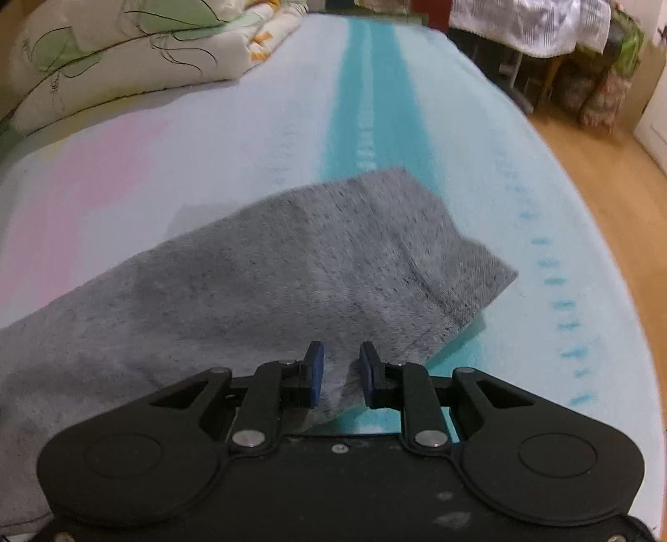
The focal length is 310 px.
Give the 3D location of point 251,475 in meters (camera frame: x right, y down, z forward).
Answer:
(-0.016, 0.036, 0.046)

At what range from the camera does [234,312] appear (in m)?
0.155

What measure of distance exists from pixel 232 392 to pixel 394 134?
0.995 ft

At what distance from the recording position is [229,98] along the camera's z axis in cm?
35.3

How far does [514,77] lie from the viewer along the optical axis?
114.8 cm

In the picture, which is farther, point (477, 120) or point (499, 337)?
point (477, 120)

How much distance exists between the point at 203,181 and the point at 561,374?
0.335m

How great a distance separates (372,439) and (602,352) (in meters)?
0.231

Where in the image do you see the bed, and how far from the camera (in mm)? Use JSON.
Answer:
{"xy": [417, 125], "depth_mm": 317}

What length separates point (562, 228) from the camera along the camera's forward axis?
0.242 meters

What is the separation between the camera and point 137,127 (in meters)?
0.320

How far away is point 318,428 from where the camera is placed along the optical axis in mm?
135

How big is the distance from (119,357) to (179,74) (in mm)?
441

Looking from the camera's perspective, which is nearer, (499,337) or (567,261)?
(499,337)

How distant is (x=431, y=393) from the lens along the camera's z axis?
7.5 centimetres

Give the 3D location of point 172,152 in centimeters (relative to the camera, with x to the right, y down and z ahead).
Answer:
(-18.7, -13.9, 28.3)

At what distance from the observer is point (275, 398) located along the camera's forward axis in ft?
0.240

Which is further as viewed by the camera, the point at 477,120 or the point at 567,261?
the point at 477,120
